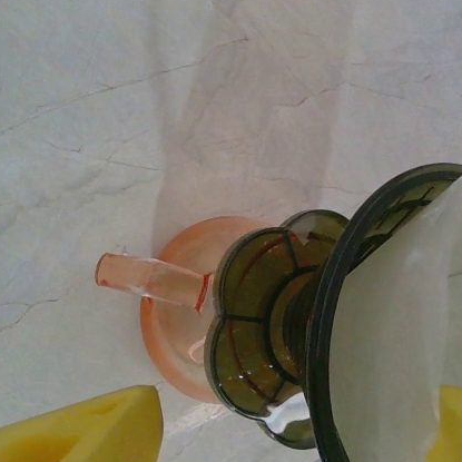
If the orange cup at 176,320 were perfectly sharp in this shot, would any blur on the paper filter at 460,342 come from it being behind the focus or in front of the focus?

in front of the focus

Setting something down next to the paper filter at 460,342 but not between the dripper at 271,320 and the paper filter at 460,342, which side of the paper filter at 460,342 should it go, right or left?

right

If a curtain were drawn across the photo starting from the right edge, would the paper filter at 460,342 be hidden before the centre is?

yes

Asked to hand over the left-hand one of the two as seen in the picture, which would you give, the dripper at 271,320 or the orange cup at 176,320?

the orange cup

